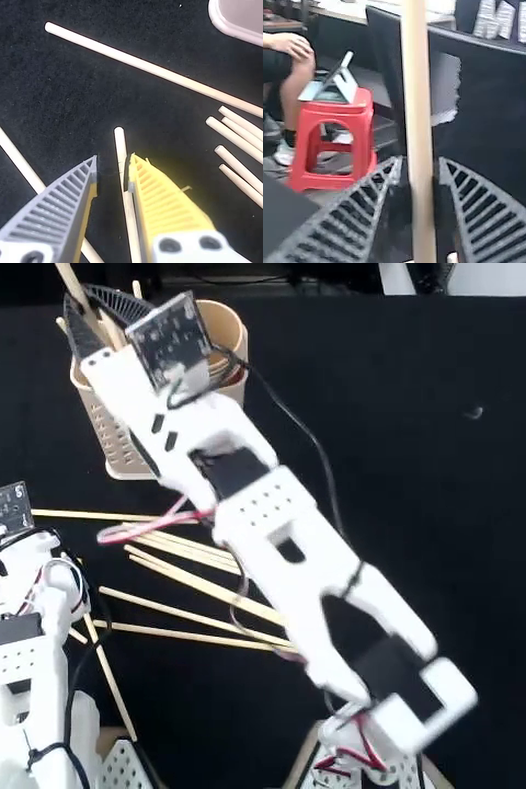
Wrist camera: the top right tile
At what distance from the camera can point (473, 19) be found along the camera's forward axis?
0.730 metres

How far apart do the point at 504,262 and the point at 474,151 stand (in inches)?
24.94

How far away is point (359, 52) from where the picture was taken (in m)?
2.253

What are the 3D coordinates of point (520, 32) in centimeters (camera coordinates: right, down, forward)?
(18.7, -14.8, 66.2)

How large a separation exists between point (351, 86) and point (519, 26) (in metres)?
1.204

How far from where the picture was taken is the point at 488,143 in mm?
690

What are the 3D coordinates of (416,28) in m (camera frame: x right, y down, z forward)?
(0.006, -0.028, 0.122)

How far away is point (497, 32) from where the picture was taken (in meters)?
0.692

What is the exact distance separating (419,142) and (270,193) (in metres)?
0.526

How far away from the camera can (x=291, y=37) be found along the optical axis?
1.826m

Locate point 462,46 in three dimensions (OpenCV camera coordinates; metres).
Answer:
(0.097, -0.123, 0.651)

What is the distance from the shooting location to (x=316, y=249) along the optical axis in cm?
9.6

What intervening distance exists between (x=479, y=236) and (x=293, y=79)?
6.080ft

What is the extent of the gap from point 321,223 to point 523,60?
537 mm

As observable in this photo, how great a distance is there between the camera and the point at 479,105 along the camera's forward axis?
0.675 metres

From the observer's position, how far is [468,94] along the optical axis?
684mm

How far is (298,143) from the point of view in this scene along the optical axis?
174.0 cm
